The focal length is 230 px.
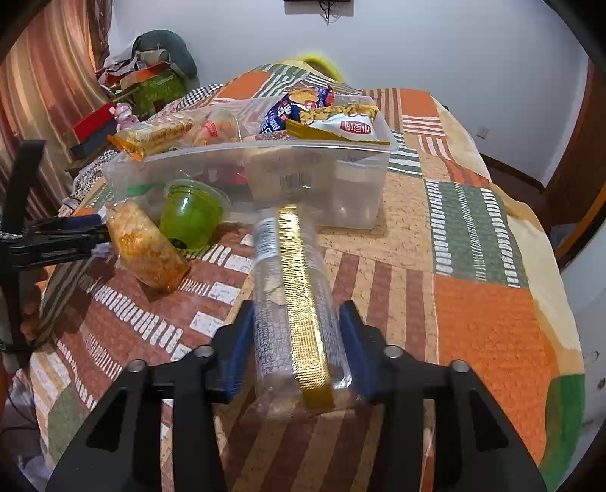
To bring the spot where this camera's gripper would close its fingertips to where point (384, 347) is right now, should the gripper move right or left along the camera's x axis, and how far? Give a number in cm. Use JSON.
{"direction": "right", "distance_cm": 3.3}

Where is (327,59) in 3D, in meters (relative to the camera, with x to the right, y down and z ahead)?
(0.199, -1.203, 1.097)

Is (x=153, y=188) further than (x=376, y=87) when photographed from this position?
No

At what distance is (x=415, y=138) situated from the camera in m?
0.40

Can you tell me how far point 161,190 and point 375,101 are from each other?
0.60 meters

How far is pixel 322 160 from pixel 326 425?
144mm

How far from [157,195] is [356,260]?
0.17 m

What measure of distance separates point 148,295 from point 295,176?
5.25 inches

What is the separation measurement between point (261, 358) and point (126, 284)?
0.14 m

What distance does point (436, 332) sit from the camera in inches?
4.42

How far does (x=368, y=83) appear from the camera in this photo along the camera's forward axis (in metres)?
1.17

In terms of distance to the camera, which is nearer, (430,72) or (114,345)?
(114,345)

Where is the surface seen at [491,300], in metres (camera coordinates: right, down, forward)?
(0.139, 0.035, 0.121)

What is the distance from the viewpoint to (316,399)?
0.242 feet

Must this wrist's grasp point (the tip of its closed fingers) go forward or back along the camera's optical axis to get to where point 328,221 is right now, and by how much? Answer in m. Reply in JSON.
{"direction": "forward", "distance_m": 0.044}

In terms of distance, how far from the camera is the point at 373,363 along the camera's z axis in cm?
7.1

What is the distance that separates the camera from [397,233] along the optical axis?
0.561 ft

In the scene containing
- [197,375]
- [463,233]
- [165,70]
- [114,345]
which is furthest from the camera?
[165,70]

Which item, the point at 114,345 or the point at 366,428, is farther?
the point at 114,345

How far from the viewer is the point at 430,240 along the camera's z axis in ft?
0.54

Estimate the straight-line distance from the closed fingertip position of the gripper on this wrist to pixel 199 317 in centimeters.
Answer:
6.0

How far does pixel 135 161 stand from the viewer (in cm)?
14.9

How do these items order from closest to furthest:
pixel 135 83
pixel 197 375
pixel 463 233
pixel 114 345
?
pixel 197 375 < pixel 114 345 < pixel 463 233 < pixel 135 83

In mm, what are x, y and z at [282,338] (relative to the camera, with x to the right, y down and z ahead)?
(-5, 35, 90)

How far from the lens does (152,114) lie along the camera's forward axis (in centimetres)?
112.3

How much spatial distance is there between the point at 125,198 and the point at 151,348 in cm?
15.6

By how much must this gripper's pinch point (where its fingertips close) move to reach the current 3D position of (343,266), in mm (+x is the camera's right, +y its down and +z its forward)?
(31, -27, 24)
